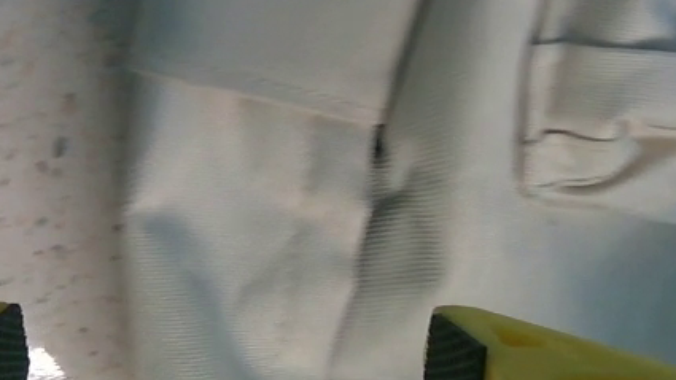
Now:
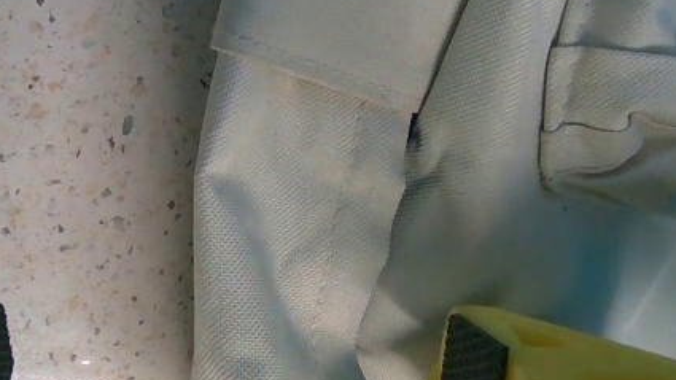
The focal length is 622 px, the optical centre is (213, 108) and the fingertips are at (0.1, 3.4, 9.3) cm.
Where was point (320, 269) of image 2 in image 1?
[278, 303]
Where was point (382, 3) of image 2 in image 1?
[330, 6]
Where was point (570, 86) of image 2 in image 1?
[552, 90]
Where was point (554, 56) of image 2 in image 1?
[532, 55]
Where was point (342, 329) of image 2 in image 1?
[308, 366]
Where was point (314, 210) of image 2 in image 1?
[267, 239]
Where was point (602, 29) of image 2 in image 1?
[586, 22]
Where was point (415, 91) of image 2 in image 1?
[375, 101]
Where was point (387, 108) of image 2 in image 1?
[343, 122]
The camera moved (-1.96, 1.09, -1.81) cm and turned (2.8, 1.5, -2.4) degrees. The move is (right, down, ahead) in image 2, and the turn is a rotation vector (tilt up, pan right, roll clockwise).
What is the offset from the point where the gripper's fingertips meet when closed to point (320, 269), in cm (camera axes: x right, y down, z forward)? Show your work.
Same point in image 1: (278, 303)
Lens distortion: small
Corrected for the turn = (278, 303) rotated by (-2.8, -1.5, 2.4) degrees = (254, 339)
Disparity in y = 339 - 269 = 70 px
Pixels from centre = 339 - 108 = 231 px
Depth = (focal length · move down - pixels from centre · move ahead) / disparity = (622 · 1.09 - 231 · (-1.81)) / 70 = (677.98 - (-418.11)) / 70 = 1096.09 / 70 = 15.7 cm
Right of the camera = (x - centre x) · depth / focal length = (320 - 213) · 15.7 / 622 = 2.7 cm
Down from the camera = (y - centre y) · depth / focal length = (269 - 108) · 15.7 / 622 = 4.1 cm
Offset = (right, down, depth) - fingertips = (2.7, 4.1, 15.7) - (0.1, 3.4, 9.3) = (2.6, 0.7, 6.4) cm
Between the fingers? no
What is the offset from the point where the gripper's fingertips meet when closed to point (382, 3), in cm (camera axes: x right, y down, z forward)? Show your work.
Same point in image 1: (330, 6)
Lens distortion: small
Corrected for the turn = (330, 6) rotated by (-2.8, -1.5, 2.4) degrees = (316, 42)
Disparity in x = 316 - 382 = -66 px
Pixels from centre = 316 - 213 = 103 px
Depth = (focal length · move right - pixels from centre · move ahead) / disparity = (622 · (-1.96) - 103 · (-1.81)) / (-66) = (-1219.12 - (-186.43)) / (-66) = -1032.69 / (-66) = 15.6 cm
Right of the camera = (x - centre x) · depth / focal length = (382 - 213) · 15.6 / 622 = 4.2 cm
Down from the camera = (y - centre y) · depth / focal length = (3 - 108) · 15.6 / 622 = -2.6 cm
Offset = (right, down, depth) - fingertips = (4.2, -2.6, 15.6) - (0.1, 3.4, 9.3) = (4.1, -6.0, 6.3) cm
Between the fingers? no
